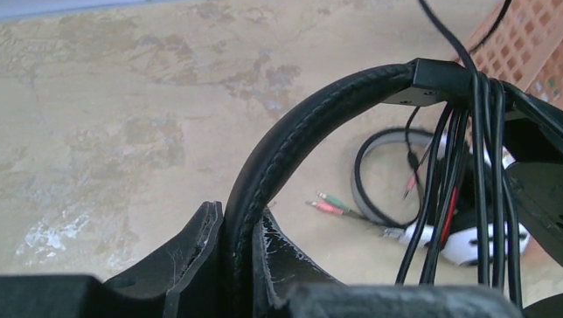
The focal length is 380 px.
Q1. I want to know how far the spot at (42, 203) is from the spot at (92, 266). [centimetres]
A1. 9.6 centimetres.

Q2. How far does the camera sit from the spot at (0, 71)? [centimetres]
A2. 47.6 centimetres.

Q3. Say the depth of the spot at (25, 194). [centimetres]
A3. 41.3 centimetres.

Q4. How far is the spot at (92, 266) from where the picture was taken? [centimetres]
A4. 39.7 centimetres.

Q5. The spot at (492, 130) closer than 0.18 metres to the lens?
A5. Yes.

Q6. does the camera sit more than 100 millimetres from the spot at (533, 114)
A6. Yes.

